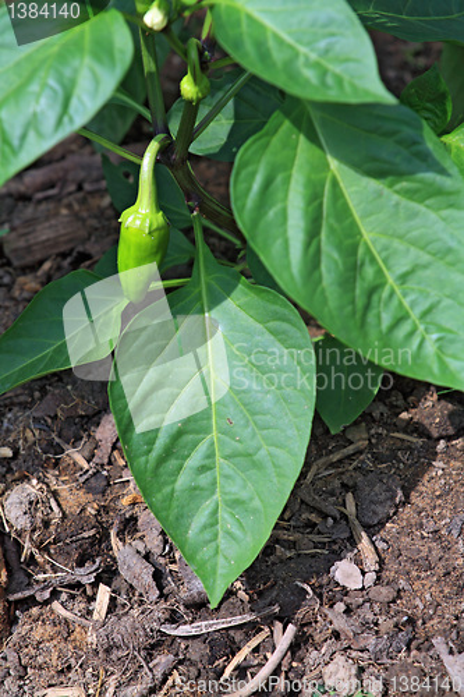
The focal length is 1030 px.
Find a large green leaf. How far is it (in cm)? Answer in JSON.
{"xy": [216, 423], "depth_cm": 33.0}
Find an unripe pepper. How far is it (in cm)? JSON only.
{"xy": [142, 233], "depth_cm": 31.4}
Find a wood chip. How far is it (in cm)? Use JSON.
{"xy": [215, 623], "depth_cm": 34.5}
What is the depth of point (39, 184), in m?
0.489
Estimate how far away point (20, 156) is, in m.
0.269
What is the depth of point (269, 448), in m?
0.324
